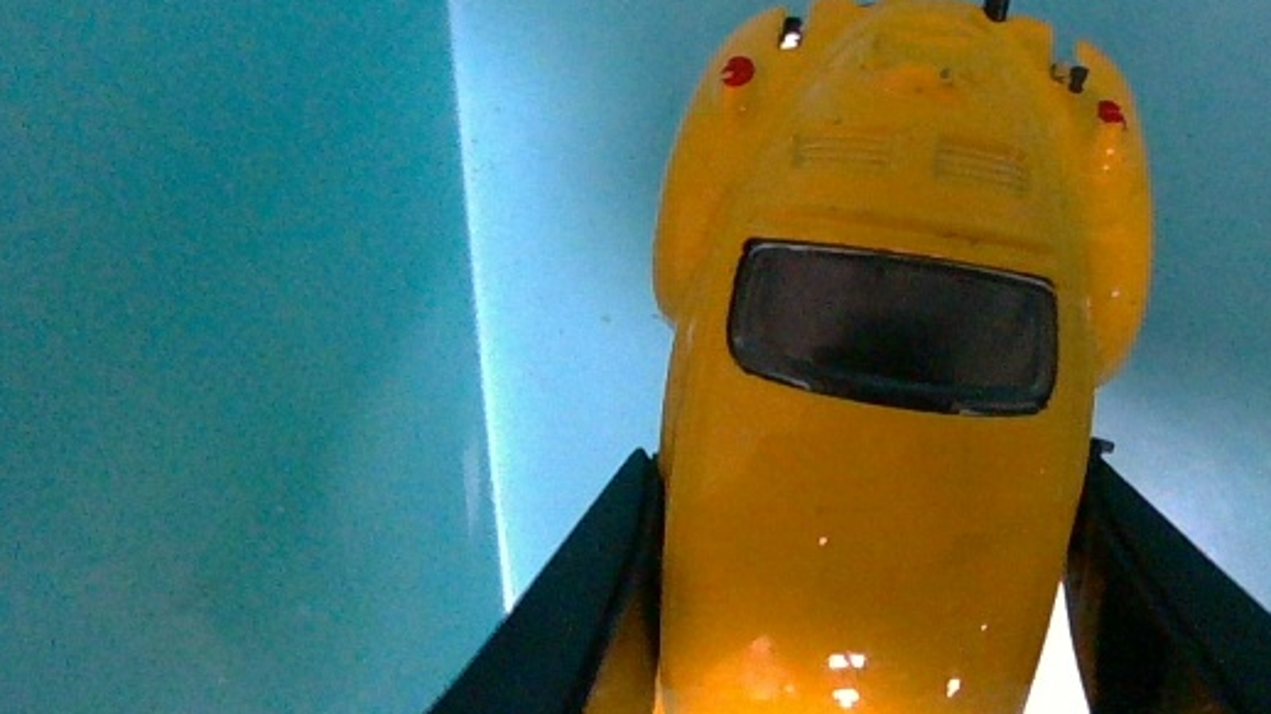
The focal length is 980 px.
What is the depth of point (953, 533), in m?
0.080
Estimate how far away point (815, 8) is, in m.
0.098
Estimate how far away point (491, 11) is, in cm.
14.2
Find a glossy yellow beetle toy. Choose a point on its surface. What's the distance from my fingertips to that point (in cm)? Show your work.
Where the fingertips would meet: at (840, 458), depth: about 10.2 cm
Glossy yellow beetle toy: at (906, 224), depth: about 8.3 cm
Ahead = object depth - fingertip depth = 8.3 - 10.2 = -1.9 cm
Right of the fingertips: about 0.4 cm
Down from the fingertips: about -2.4 cm
Total distance = sqrt(ahead^2 + right^2 + down^2) = sqrt((-1.9)^2 + 0.4^2 + (-2.4)^2) = 3.1 cm
